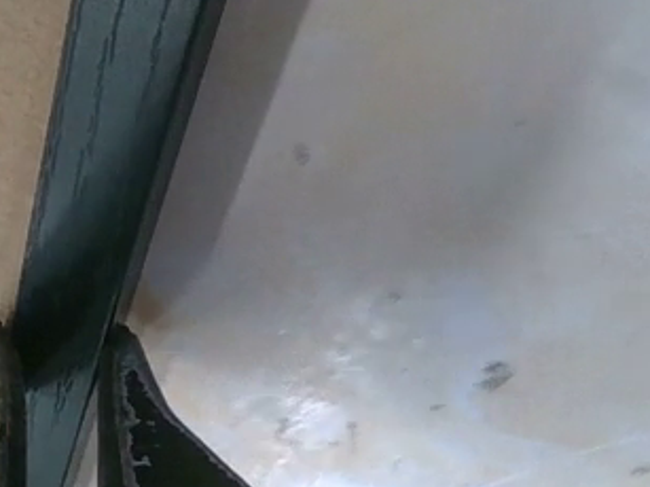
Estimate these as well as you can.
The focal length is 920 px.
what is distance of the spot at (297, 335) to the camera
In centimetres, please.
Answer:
14
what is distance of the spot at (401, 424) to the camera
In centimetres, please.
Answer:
15
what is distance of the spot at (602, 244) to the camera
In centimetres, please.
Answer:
12
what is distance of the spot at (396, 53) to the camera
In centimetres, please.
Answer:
11
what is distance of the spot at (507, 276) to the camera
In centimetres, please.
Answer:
13
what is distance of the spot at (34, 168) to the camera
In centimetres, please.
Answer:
12
